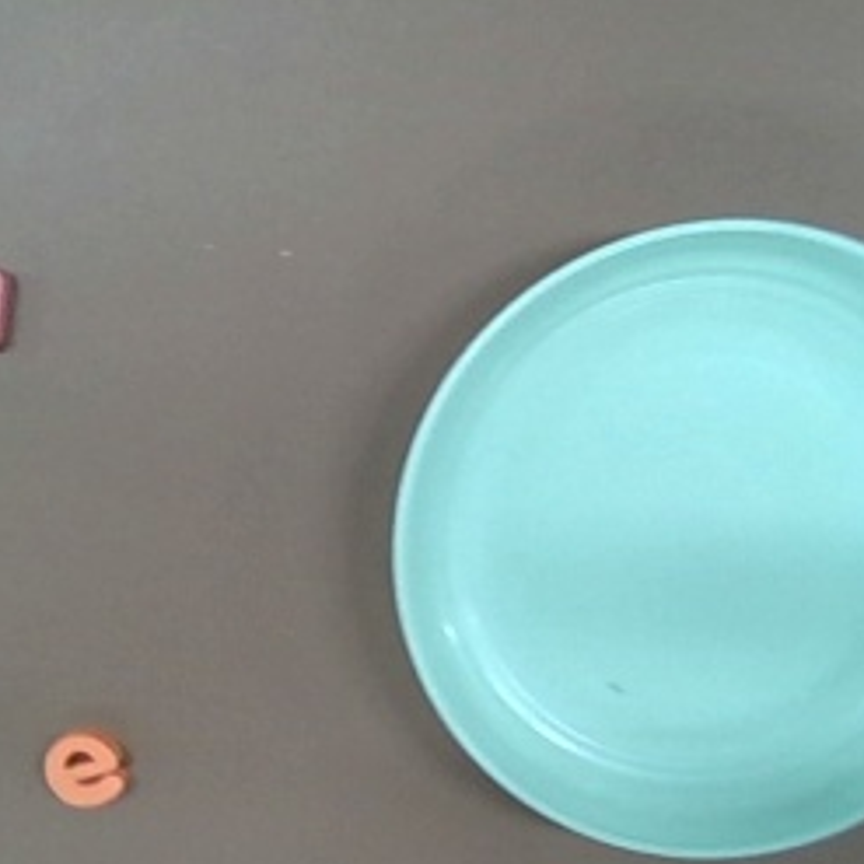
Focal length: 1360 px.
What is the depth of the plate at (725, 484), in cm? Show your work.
Physical size ≈ 19.8 cm
Edges: (722, 222), (722, 855)
Size in pixels = 855 - 222 = 633 px
Depth = focal length · physical size / size in pixels = 1360 · 19.8 / 633 = 42.5 cm
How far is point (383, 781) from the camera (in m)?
0.458
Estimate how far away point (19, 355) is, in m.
0.430
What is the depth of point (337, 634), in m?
0.447
